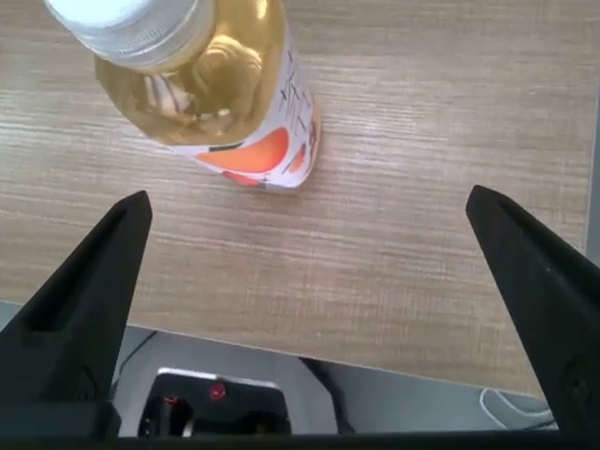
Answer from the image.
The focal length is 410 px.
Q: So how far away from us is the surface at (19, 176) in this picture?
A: 29.9 centimetres.
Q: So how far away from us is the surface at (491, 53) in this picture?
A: 24.9 centimetres.
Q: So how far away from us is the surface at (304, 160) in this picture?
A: 21.7 centimetres.
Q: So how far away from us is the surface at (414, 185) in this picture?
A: 25.0 centimetres.
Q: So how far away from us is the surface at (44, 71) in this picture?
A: 30.5 centimetres.
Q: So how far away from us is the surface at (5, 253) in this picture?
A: 29.4 centimetres.
